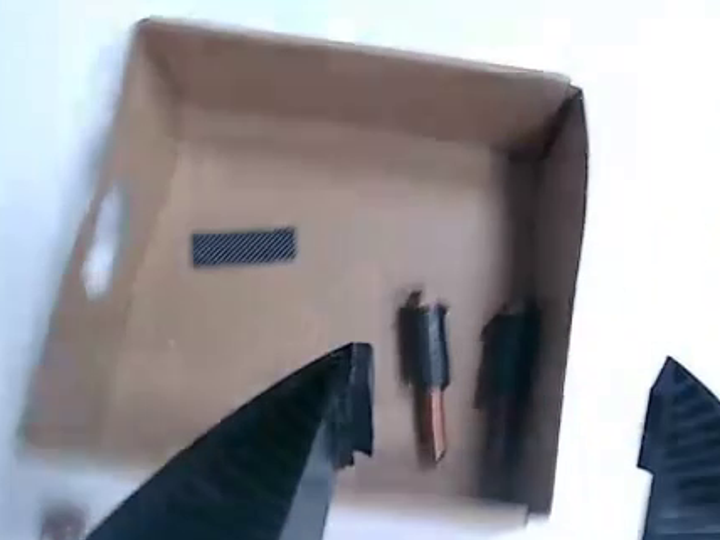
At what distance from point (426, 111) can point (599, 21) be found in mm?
123

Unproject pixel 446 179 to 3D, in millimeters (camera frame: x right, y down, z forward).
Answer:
(43, -46, 378)

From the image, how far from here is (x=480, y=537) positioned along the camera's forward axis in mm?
328

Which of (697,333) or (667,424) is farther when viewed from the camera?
(697,333)

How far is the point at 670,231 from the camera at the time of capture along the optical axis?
0.37 meters

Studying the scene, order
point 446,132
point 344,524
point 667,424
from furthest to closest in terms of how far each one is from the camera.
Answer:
point 446,132
point 344,524
point 667,424

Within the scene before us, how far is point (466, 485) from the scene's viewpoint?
33.1cm

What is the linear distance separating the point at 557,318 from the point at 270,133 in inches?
7.00

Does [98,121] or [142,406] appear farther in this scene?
[98,121]

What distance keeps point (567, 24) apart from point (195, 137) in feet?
0.69

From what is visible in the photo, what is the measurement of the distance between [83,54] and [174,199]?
10.0 centimetres

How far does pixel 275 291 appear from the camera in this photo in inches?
14.35

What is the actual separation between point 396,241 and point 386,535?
0.14 meters

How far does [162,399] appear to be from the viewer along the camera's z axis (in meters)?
0.35

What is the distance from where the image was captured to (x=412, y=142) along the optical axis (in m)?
0.39

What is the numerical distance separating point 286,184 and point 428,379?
0.12 metres

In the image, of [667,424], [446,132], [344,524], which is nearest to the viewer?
[667,424]

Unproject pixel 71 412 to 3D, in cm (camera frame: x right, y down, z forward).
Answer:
(-11.6, 5.8, 31.9)

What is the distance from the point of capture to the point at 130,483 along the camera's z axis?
34.4cm

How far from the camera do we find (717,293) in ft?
1.18

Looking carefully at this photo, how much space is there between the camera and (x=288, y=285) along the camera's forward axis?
0.36 metres

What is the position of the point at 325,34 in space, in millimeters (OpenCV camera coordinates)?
(-18, -127, 409)

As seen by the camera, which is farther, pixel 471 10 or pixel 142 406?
pixel 471 10
